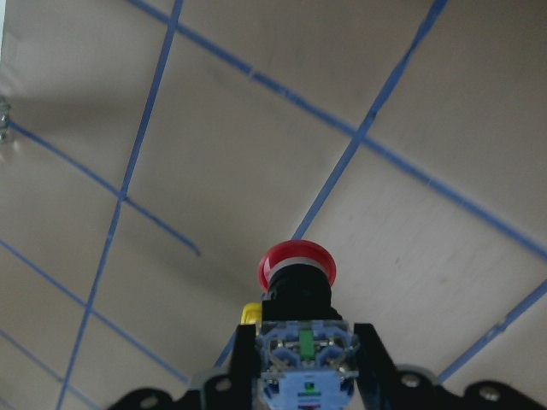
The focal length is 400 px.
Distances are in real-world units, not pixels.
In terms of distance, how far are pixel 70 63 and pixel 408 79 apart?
0.41 m

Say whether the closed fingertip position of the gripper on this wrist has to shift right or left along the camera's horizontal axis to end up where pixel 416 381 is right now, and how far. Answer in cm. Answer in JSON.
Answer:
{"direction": "right", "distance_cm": 2.8}

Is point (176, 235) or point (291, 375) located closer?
point (291, 375)

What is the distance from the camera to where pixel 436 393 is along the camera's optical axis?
0.11m

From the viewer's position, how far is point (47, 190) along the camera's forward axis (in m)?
0.61

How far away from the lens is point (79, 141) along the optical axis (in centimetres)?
54.9

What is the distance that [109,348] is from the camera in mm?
699

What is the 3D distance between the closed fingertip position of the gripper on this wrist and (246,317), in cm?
5.4

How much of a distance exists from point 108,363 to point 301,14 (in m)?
0.66

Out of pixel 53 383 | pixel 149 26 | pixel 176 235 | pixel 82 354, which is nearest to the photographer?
pixel 149 26

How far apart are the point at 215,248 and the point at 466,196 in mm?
309

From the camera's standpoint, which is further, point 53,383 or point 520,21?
point 53,383

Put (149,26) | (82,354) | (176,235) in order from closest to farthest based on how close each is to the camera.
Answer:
(149,26) → (176,235) → (82,354)

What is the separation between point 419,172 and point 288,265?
247mm

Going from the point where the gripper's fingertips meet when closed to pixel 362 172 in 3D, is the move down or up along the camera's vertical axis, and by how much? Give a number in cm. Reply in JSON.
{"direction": "up", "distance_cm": 9.3}

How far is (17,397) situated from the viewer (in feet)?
2.94

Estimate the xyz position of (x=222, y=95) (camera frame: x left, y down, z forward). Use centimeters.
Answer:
(5.9, -12.4, 44.8)

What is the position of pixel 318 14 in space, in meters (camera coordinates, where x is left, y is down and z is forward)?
(-0.041, -0.183, 0.381)

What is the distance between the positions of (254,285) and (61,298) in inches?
15.31

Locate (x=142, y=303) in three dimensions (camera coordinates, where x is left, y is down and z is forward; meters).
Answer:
(0.209, 0.155, 0.626)

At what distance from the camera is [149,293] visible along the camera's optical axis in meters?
0.61

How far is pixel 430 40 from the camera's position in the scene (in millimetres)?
357

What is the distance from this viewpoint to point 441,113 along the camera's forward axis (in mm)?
376

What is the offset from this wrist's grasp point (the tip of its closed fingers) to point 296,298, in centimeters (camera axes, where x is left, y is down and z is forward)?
(0.2, -1.5, 2.1)

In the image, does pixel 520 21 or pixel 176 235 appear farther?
pixel 176 235

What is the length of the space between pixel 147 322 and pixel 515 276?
20.49 inches

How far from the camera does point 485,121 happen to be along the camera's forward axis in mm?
366
